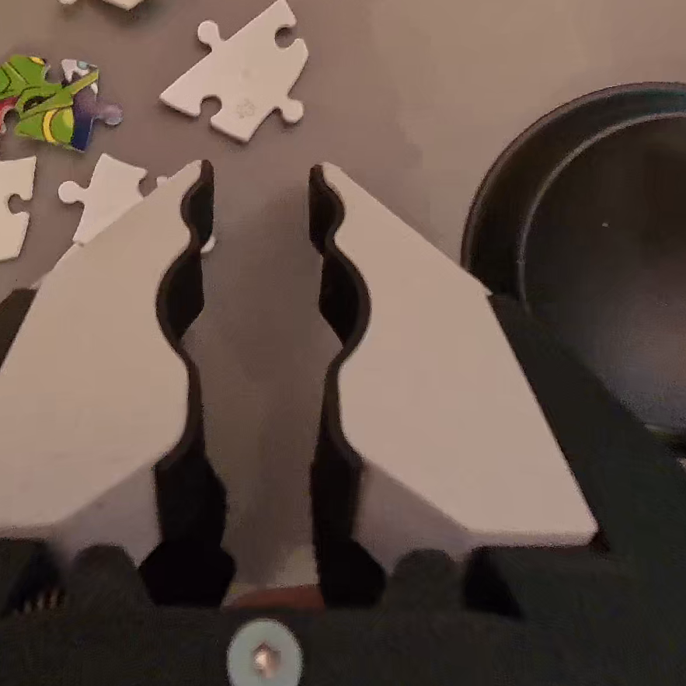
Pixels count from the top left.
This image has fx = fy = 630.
Quick sanity check: the spot at x=306, y=209 more than 6 centimetres out from the camera? (yes/no)
Yes
Is the gap between the camera and the spot at x=331, y=139 smaller than 20 centimetres? (yes/no)
Yes
Please report the distance between the lens and the spot at x=466, y=231. Give it in cm. No need to be exact. Spell it out.
Sixteen centimetres
